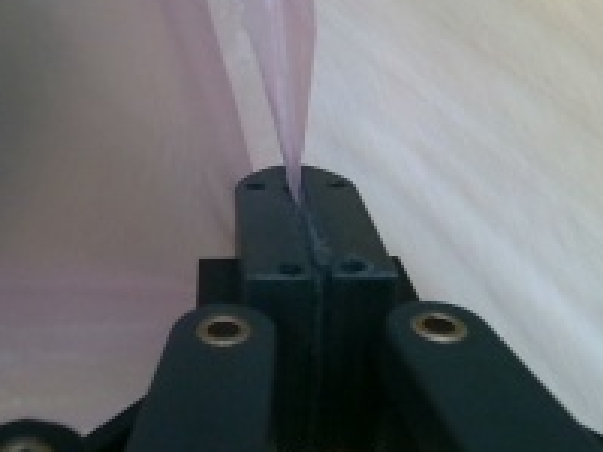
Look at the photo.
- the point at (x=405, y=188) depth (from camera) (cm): 16
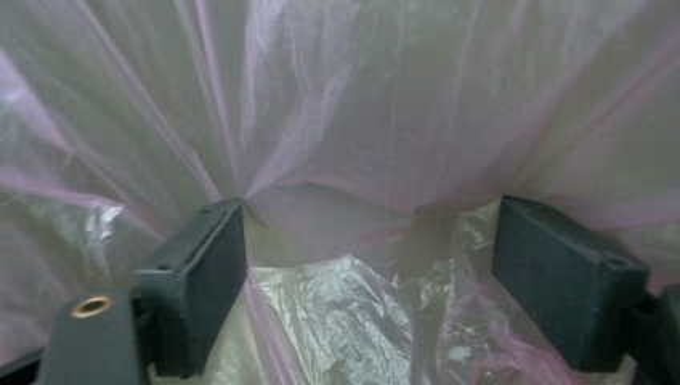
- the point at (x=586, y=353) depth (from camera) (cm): 7
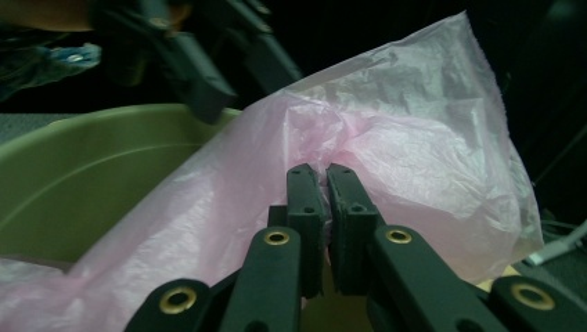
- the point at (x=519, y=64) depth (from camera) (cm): 132
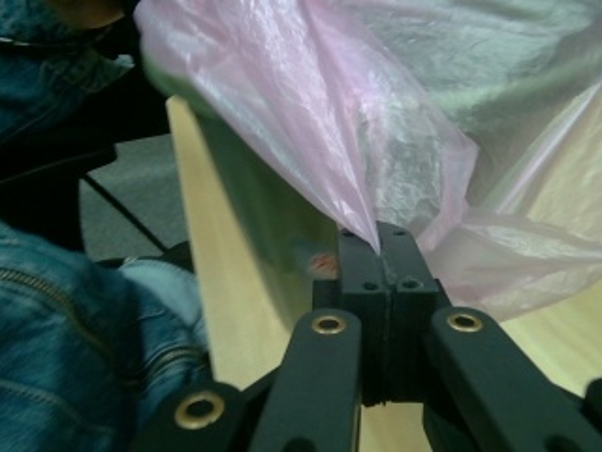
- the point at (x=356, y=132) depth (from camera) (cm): 13
